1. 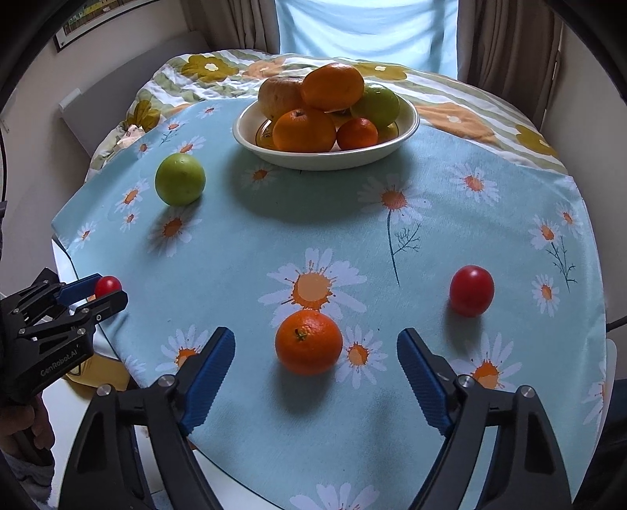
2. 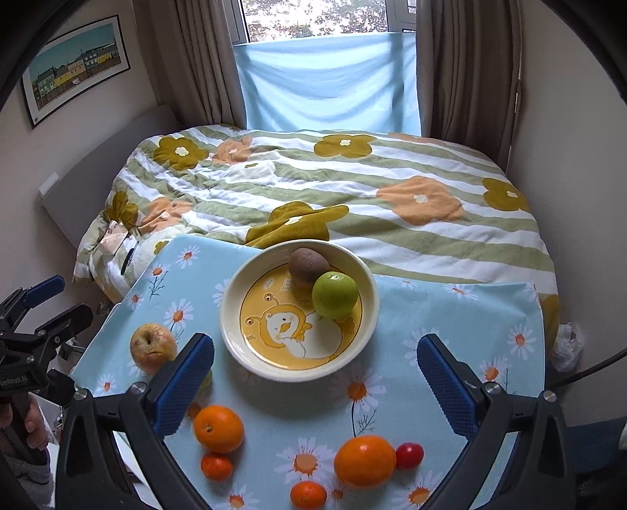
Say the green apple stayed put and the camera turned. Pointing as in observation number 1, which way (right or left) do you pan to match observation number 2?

left

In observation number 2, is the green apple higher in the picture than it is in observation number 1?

no

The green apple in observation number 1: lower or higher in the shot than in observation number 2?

higher

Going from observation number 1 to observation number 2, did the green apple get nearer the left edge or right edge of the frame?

right edge

